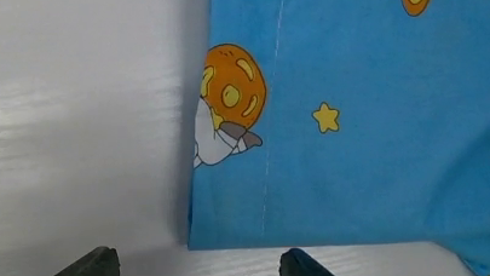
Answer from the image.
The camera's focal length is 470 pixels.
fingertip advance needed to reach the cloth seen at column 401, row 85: 8.7 centimeters.
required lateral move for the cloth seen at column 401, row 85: Right.
